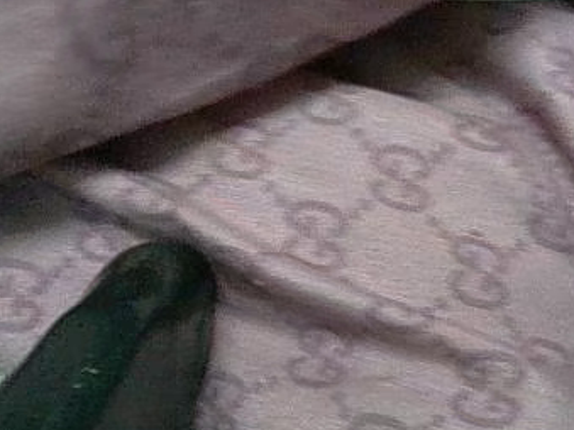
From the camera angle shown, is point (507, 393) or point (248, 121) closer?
point (507, 393)

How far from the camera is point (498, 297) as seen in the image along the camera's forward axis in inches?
3.64

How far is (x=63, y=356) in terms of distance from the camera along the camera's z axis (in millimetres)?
70

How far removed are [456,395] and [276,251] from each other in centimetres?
3.1

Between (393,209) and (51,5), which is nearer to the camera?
(51,5)

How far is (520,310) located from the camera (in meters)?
0.092

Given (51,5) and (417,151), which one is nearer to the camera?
(51,5)

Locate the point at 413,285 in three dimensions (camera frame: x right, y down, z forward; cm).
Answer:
(1.7, 1.0, 9.3)

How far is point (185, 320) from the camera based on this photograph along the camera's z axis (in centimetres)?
8.5

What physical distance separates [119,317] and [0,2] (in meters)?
0.035

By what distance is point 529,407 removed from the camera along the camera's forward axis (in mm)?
83

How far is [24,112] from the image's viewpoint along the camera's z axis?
3.23 inches

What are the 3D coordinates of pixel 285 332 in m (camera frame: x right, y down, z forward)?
(0.000, 0.016, 0.095)

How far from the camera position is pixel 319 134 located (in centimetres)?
10.5

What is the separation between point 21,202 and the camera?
0.336ft

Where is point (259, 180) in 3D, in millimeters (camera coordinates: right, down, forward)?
(-4, -5, 102)

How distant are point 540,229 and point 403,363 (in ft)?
0.099

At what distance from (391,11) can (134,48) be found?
0.118 feet

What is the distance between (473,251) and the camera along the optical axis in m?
0.095

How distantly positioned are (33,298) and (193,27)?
0.043 m

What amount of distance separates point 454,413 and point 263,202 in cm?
4.0
